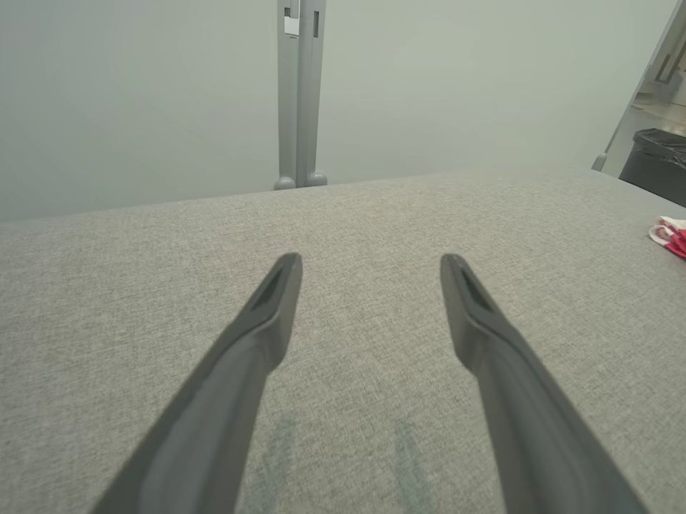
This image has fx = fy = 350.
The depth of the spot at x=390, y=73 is 62.1 cm.
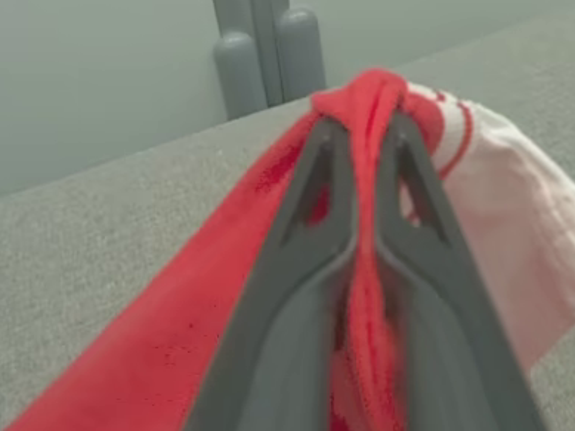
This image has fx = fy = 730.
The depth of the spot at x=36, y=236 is 34.0 cm.
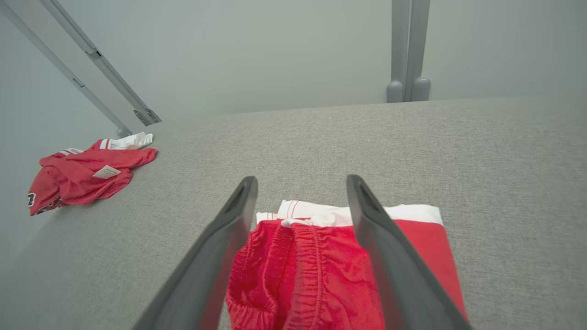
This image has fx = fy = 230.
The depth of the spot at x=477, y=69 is 51.9 cm.
